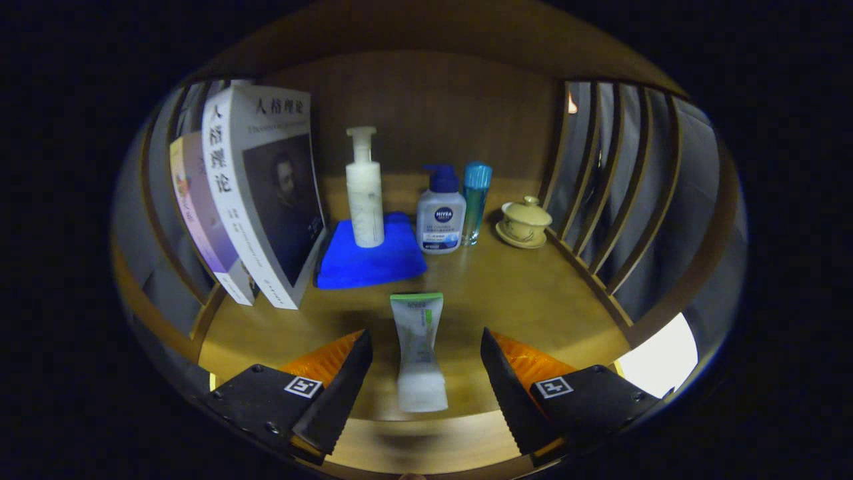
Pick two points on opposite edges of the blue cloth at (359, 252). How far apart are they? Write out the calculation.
Real size ≈ 12.6 cm
Edges: (322, 259), (417, 242)
Apparent size = √((417 − 322)² + (259 − 242)²) = 97 px
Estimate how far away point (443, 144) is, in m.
0.32
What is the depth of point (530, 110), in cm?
28.0
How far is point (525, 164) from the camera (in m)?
0.35
